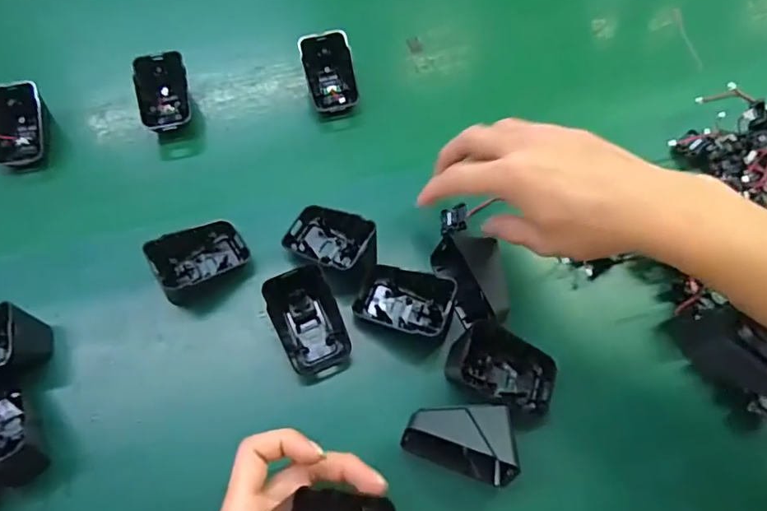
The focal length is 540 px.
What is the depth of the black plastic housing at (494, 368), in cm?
36.4
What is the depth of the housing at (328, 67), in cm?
48.3
